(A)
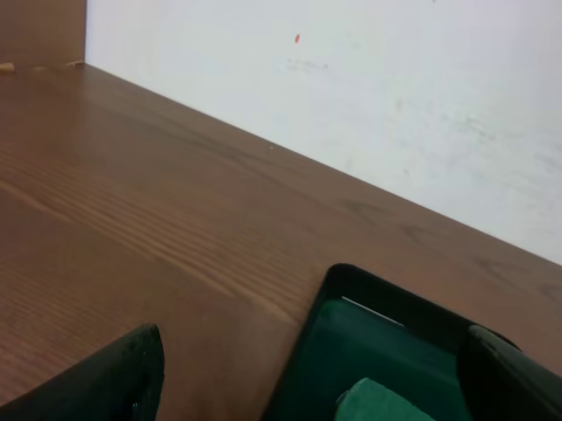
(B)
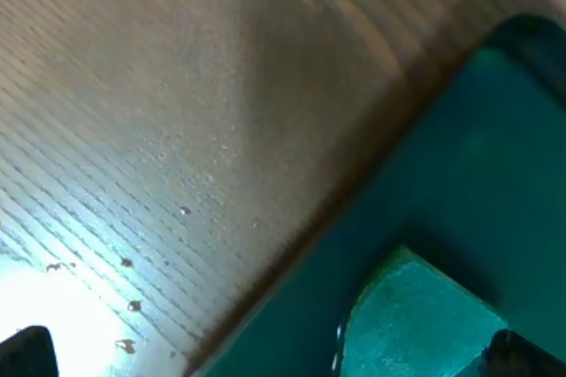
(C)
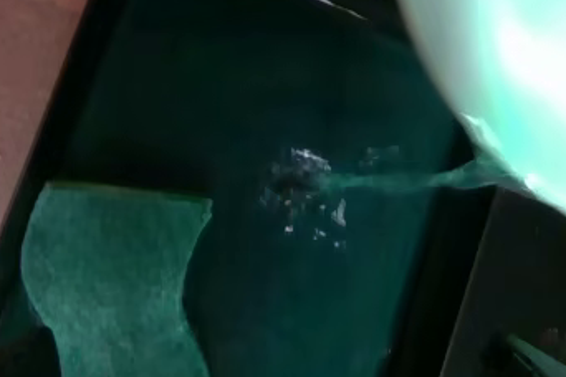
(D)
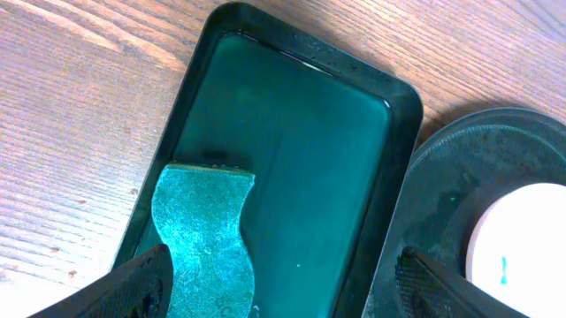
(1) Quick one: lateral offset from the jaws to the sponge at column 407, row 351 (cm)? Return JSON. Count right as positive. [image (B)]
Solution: {"right_cm": 6.5}
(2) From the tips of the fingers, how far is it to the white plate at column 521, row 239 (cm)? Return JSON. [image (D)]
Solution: {"result_cm": 33.8}
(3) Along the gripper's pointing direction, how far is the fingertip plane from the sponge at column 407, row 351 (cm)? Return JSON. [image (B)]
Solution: {"result_cm": 11.8}
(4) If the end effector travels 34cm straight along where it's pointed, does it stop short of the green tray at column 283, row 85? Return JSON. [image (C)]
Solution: {"result": false}
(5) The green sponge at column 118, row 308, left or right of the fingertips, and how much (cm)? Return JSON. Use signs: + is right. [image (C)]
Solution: {"right_cm": -5.9}
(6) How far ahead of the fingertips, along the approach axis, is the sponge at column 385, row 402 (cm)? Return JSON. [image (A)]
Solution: {"result_cm": 9.9}
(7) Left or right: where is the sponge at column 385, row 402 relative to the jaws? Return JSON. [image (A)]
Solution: {"result": "right"}
